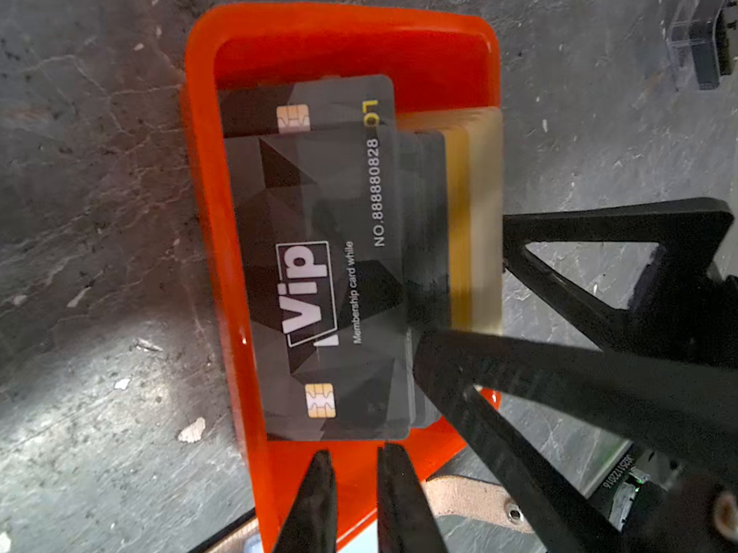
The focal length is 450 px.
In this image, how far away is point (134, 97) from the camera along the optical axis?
0.356 ft

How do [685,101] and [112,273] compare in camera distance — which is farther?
[685,101]

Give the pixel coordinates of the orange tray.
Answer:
[345, 33]

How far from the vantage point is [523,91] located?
0.211 m

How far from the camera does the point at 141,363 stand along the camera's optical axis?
4.96 inches

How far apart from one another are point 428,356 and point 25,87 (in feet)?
0.363

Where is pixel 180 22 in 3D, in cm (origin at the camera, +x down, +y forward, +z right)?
(-6.3, 11.1, -5.0)

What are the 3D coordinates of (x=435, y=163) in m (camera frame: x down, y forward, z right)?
(-0.030, 0.121, 0.018)

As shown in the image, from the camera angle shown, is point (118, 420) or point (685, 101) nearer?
point (118, 420)

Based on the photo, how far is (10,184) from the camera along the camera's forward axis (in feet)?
0.321

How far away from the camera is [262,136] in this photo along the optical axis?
0.367 feet

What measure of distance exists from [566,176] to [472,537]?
0.196 metres

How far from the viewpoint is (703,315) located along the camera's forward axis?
0.160 meters

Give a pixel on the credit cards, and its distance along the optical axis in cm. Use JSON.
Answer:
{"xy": [323, 273], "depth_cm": 12.2}

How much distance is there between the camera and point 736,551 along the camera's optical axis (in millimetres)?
84

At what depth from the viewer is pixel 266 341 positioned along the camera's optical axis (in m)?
0.127

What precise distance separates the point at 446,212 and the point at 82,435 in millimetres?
113

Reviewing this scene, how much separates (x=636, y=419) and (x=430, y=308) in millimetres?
58

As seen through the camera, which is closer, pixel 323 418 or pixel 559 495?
pixel 559 495
